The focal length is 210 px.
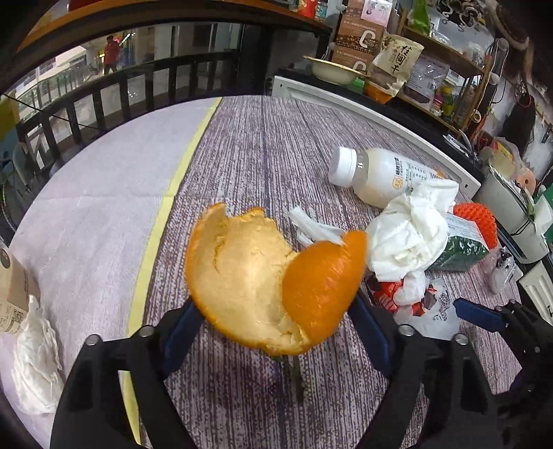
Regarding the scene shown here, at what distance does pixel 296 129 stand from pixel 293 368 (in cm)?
32.0

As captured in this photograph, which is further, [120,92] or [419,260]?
[120,92]

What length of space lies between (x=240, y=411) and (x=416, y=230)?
6.34 inches

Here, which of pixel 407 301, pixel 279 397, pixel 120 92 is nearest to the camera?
pixel 279 397

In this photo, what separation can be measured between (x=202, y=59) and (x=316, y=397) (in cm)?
138.5

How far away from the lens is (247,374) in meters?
0.102

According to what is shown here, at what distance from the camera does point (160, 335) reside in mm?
69

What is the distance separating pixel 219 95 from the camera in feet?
3.545

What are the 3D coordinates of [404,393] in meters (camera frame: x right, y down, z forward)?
(0.037, 0.048, 0.040)

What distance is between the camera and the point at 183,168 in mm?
207

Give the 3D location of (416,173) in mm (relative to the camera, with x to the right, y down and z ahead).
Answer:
(138, -58, 172)

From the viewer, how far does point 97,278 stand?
11.6 centimetres

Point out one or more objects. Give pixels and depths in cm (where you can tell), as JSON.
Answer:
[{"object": "tissue", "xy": [35, 356]}, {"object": "large orange peel", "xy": [263, 276], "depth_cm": 9.0}]

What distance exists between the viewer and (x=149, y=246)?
144mm

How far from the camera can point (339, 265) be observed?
83 millimetres

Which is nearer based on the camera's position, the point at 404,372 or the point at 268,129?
the point at 404,372

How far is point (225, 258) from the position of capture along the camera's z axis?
0.302 feet

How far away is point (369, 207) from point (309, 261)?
0.158 m
